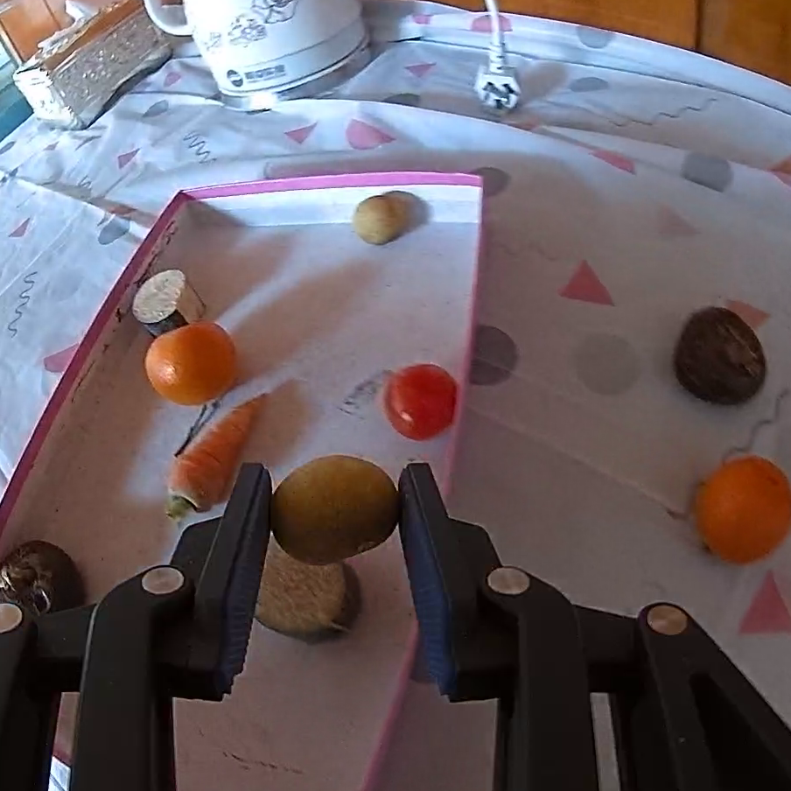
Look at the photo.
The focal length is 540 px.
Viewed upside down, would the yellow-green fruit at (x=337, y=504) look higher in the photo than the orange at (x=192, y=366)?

yes

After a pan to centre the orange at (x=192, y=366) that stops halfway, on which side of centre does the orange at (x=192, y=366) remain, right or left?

left

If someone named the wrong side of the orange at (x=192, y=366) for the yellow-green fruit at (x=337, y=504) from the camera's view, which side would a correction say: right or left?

right

